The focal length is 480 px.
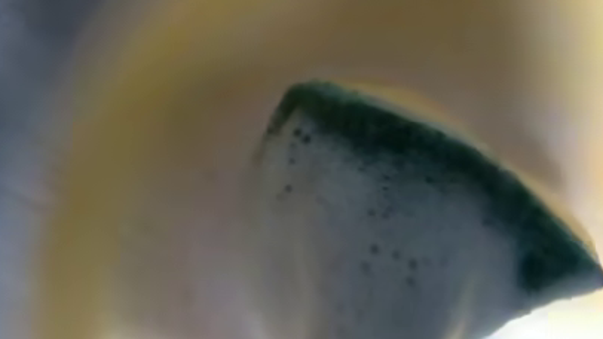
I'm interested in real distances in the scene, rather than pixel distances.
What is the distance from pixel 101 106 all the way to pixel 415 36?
65 millimetres

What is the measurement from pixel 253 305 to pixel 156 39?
5.6 cm

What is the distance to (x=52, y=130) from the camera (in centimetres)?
10.3

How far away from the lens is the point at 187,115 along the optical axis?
10.3 cm

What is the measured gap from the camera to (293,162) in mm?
91

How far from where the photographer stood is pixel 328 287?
8.2cm

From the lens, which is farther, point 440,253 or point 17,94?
point 17,94

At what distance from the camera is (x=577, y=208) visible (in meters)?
0.10

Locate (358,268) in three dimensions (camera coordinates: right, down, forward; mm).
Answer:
(10, 17, 81)

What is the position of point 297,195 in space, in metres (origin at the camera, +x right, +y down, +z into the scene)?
(0.000, 0.005, 0.089)

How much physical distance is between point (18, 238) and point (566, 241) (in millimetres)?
115

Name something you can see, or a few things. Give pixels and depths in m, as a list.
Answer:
- green sponge (418, 231): 0.082 m
- yellow plate (150, 231): 0.106 m

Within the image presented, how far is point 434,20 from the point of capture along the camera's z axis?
98 mm

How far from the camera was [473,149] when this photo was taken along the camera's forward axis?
0.289ft

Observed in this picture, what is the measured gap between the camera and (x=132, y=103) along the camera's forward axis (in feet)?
0.34

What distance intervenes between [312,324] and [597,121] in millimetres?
76
